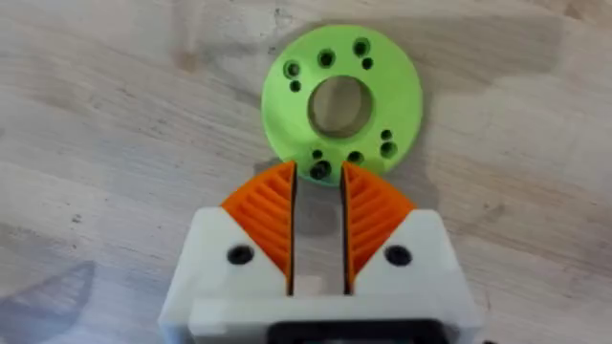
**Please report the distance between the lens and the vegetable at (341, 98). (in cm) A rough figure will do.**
22 centimetres.

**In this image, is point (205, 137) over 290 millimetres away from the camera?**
No.

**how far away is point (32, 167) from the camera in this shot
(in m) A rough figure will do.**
0.23 metres.

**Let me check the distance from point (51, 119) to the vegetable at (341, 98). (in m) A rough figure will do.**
0.19 metres.

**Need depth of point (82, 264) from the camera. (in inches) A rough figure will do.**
10 inches.

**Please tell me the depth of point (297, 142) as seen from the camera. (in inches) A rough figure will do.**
9 inches.

